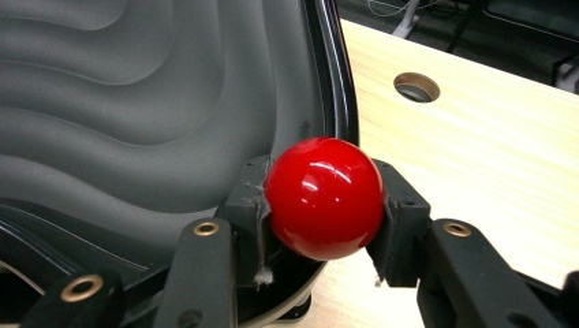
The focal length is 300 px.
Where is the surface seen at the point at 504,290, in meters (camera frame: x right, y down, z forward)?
(0.038, 0.022, 0.052)

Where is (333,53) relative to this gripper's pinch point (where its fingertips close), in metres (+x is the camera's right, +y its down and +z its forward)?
(0.013, -0.060, 0.032)

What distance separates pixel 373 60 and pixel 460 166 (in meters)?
0.16

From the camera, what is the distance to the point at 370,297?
195 millimetres

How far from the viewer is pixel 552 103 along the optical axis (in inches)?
12.50

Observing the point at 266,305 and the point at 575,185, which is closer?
the point at 266,305

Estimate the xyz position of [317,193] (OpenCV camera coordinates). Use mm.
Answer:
(7, 8, 77)

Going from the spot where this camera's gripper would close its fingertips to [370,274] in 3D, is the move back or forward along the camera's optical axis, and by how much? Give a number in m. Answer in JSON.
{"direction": "forward", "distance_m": 0.092}

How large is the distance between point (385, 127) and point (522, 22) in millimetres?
917

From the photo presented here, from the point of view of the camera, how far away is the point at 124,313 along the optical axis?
2.40 inches

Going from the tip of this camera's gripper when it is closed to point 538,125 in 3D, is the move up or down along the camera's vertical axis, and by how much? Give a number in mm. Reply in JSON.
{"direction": "up", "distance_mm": 46}

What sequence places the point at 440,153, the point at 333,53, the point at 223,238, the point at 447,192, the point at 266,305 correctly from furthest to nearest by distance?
the point at 440,153, the point at 447,192, the point at 333,53, the point at 266,305, the point at 223,238

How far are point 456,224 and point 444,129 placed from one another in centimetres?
24.7

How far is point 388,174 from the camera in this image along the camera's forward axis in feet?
0.31

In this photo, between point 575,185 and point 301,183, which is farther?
point 575,185

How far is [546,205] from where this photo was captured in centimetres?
24.2

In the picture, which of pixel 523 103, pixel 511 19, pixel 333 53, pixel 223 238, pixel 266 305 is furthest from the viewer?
pixel 511 19

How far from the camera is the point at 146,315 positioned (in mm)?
62

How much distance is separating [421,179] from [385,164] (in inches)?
6.50

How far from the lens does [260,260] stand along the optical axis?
7.7 cm

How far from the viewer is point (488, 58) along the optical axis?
4.664 feet

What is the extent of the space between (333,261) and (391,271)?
135 mm

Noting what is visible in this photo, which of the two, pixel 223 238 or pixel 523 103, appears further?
pixel 523 103

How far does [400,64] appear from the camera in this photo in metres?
0.34

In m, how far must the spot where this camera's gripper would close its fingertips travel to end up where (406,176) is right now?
0.17

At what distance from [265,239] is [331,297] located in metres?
0.14

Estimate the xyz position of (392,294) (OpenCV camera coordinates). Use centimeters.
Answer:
(6.9, 8.7, 19.7)
